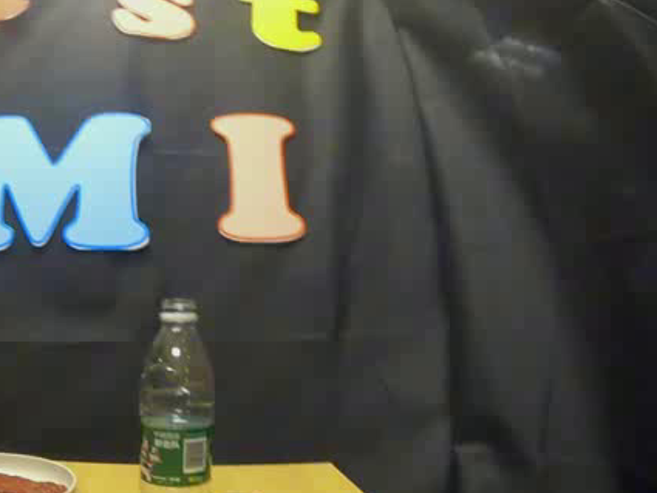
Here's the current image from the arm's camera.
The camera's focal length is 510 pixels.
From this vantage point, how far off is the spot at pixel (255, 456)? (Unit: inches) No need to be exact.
Maybe 30 inches.
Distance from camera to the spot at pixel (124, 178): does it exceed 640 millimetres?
yes
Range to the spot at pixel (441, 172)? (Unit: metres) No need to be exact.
Approximately 0.98 metres.
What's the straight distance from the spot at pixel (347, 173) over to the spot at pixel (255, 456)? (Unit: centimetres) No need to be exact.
It's about 60 centimetres.
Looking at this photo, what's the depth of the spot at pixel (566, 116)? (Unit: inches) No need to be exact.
43 inches from the camera.
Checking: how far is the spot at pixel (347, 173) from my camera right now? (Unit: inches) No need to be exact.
It's 37 inches away.
